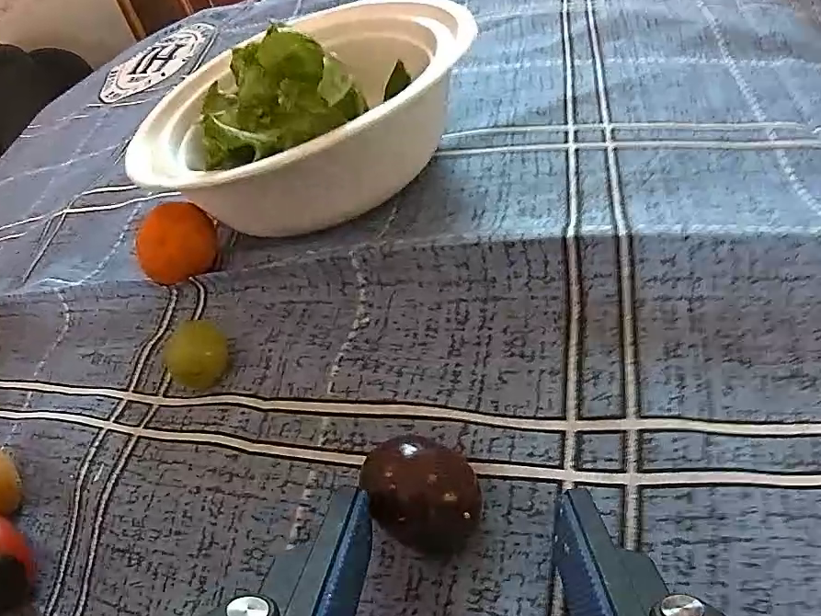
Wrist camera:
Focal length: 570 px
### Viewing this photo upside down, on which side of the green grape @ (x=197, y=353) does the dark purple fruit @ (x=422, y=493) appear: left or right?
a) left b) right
a) left

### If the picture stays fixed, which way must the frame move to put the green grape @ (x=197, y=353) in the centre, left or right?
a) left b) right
a) left

